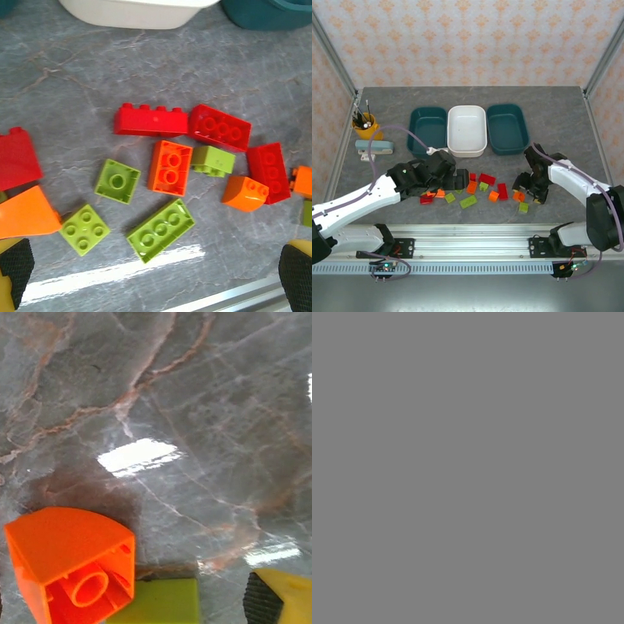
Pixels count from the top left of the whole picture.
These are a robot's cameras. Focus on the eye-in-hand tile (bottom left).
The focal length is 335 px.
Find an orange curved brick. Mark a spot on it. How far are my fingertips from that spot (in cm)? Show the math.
Where the fingertips would meet: at (122, 582), depth ≈ 9.3 cm
Orange curved brick: at (73, 580), depth ≈ 9.9 cm
Forward = object depth − fingertip depth = 9.9 − 9.3 = 0.6 cm
Right of the fingertips ≈ -1.5 cm
Down from the fingertips ≈ 0.2 cm
Distance = √(forward² + right² + down²) = √(0.6² + (-1.5)² + 0.2²) = 1.6 cm
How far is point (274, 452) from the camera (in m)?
0.091
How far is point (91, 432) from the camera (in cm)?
9.7
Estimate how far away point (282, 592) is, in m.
0.074
